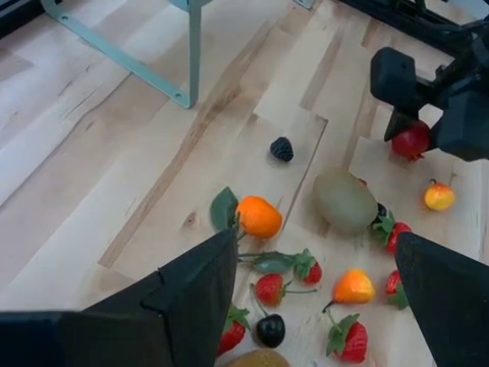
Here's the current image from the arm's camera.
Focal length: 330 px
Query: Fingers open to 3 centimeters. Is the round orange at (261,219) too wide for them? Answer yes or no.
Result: yes
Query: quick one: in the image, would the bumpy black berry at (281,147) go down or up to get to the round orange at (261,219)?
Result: down
